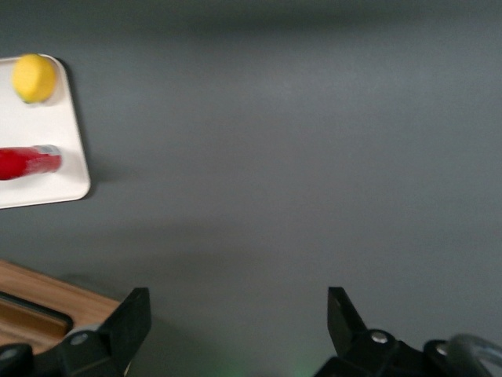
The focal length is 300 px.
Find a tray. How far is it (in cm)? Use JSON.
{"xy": [28, 125], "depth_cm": 55.6}
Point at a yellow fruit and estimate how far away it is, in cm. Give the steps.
Pixel: (34, 74)
Opposite edges: (34, 53), (34, 101)
Size in the image = 101 - 53 = 48 px
True size: about 7.9 cm
Depth = focal length * true size / size in the image = 300 * 7.9 / 48 = 49.4 cm
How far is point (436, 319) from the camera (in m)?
0.643
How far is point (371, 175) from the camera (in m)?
0.589
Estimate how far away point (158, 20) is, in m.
0.535
